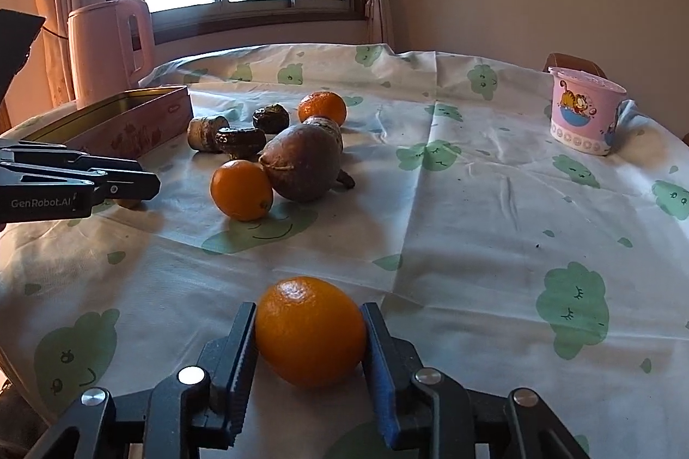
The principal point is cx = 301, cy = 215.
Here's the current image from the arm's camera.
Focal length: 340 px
Report x, y, z in inches for the pink cup, relative to the camera, with axes x right, y down, z forward.
=> (11.6, -4.3, 10.5)
